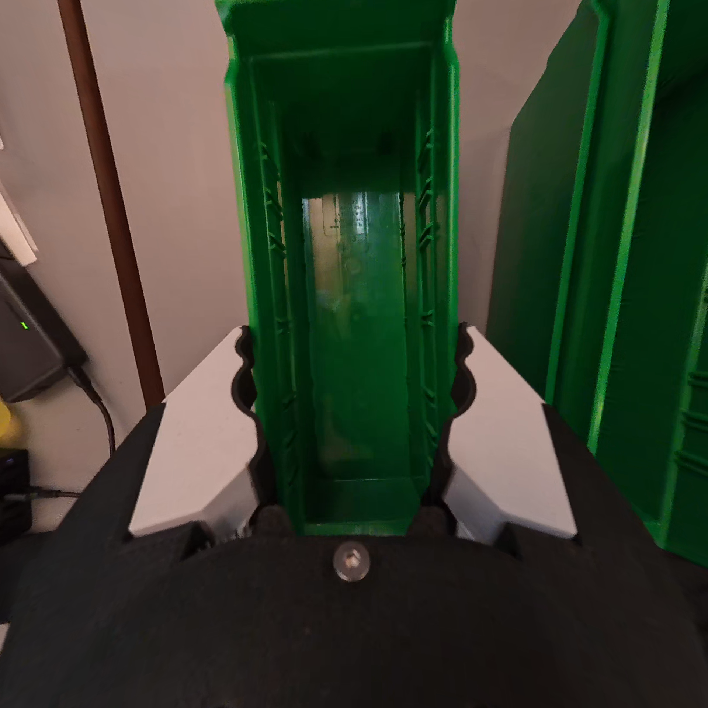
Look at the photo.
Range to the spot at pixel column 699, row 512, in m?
~0.159 metres

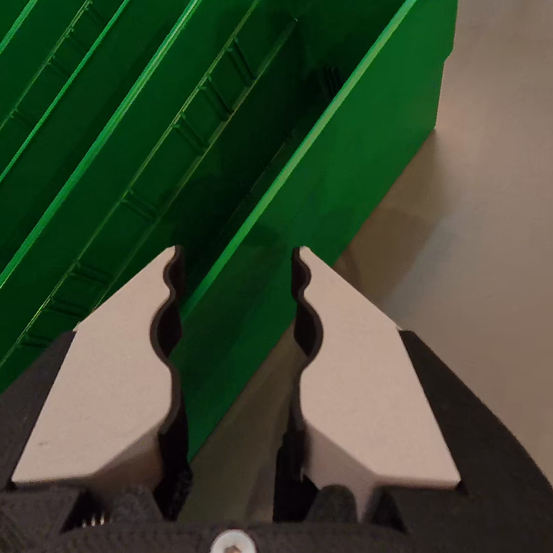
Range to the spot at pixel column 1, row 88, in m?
~0.251 metres

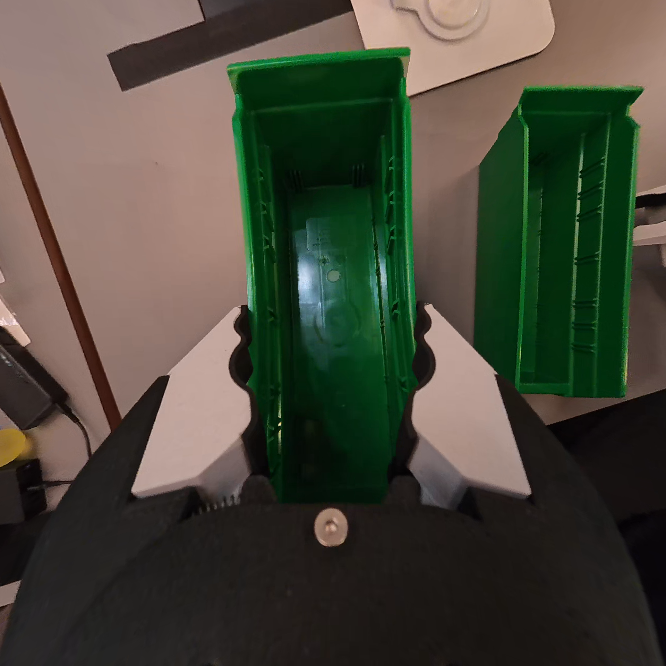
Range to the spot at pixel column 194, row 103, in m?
~0.352 metres

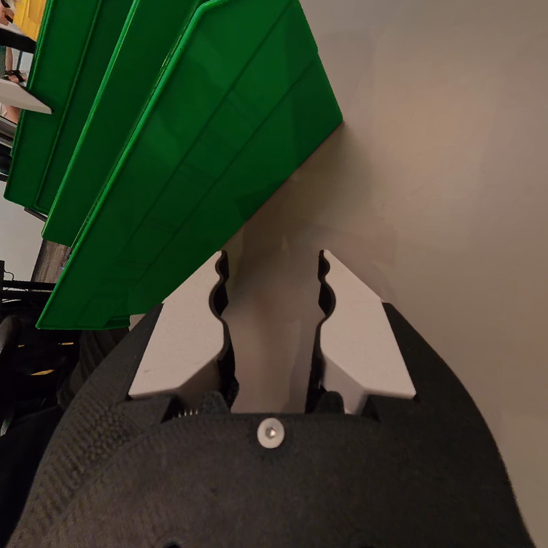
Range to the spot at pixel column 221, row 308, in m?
~0.106 metres

